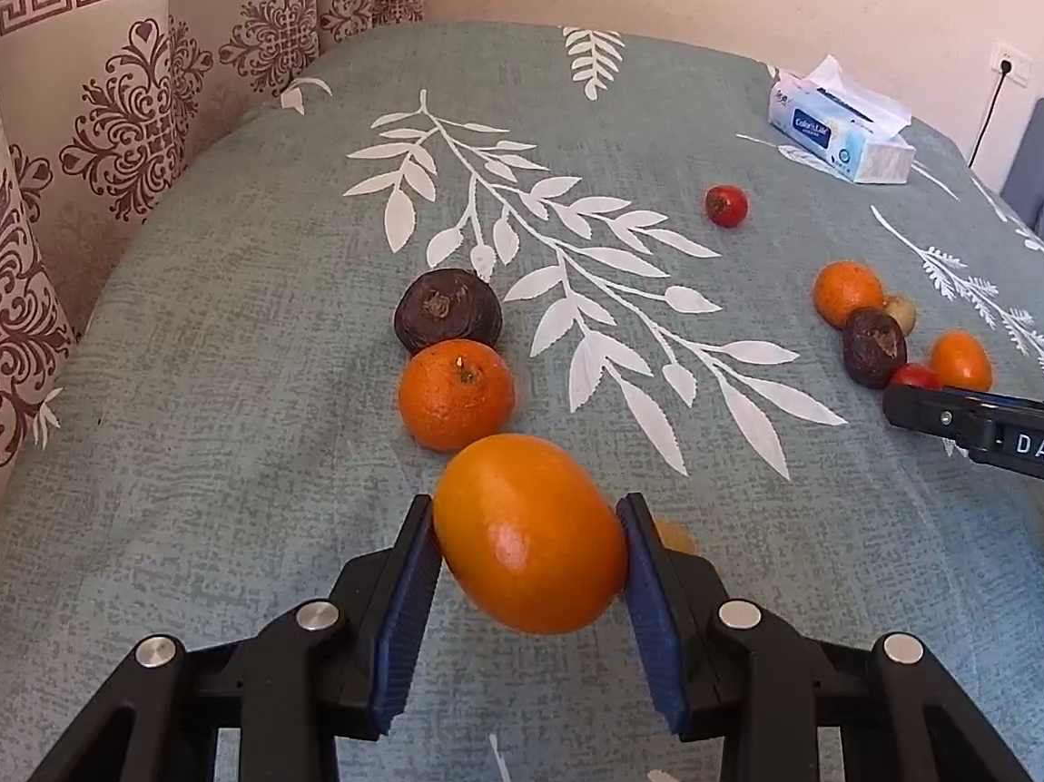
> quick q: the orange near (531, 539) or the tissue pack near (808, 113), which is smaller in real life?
the orange
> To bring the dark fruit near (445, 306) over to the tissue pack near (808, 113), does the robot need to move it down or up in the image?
up
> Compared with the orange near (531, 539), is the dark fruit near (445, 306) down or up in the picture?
up
